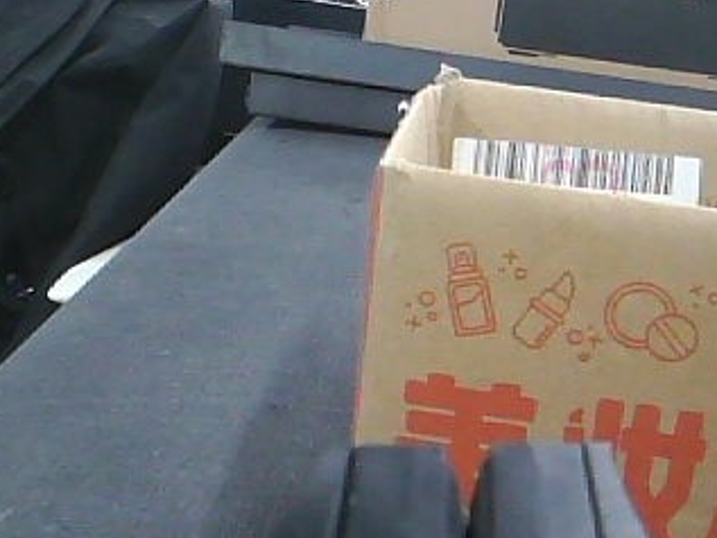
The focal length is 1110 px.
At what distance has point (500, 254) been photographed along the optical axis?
29.6cm

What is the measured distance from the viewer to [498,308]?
0.30 metres

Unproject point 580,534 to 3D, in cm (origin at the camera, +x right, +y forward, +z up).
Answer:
(1.7, 8.6, -2.0)

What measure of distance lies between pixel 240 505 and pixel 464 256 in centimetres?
16.0

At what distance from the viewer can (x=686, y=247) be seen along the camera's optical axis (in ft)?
0.93

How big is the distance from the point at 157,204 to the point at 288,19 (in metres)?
0.22

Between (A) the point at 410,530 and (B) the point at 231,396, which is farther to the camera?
(B) the point at 231,396

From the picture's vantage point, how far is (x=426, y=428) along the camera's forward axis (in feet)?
1.05

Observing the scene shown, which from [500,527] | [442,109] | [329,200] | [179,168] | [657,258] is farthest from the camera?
[179,168]

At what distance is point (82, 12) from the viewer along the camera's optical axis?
3.430 ft

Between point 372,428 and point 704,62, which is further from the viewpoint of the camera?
point 704,62

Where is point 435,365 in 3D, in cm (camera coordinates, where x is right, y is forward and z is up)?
(2.1, 31.0, -2.7)

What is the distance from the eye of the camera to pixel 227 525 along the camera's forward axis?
0.40 metres

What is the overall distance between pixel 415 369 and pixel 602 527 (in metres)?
0.22

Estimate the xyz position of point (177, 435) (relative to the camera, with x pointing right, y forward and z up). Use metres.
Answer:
(-0.072, 0.458, -0.066)

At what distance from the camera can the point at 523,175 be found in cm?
42.7

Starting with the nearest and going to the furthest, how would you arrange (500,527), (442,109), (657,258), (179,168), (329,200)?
1. (500,527)
2. (657,258)
3. (442,109)
4. (329,200)
5. (179,168)

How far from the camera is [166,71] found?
1.05 m

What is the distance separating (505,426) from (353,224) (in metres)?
0.42

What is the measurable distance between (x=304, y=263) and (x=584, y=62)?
14.31 inches

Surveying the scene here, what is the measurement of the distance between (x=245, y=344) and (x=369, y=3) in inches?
17.54

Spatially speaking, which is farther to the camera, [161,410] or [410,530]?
[161,410]

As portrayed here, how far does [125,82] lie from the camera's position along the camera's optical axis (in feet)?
3.44
